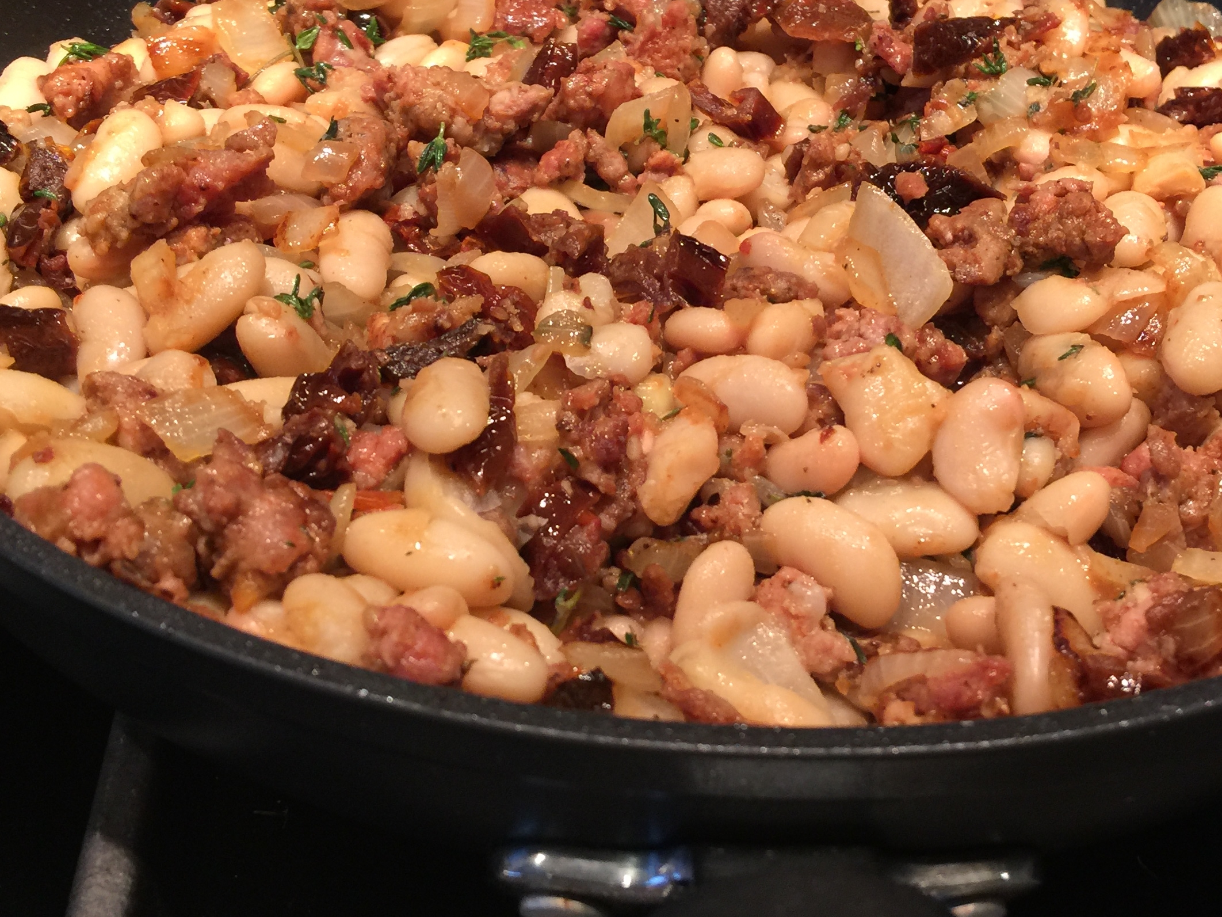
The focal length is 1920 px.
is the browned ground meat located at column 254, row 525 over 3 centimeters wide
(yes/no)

No

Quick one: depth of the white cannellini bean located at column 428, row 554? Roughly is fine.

About 19 centimeters

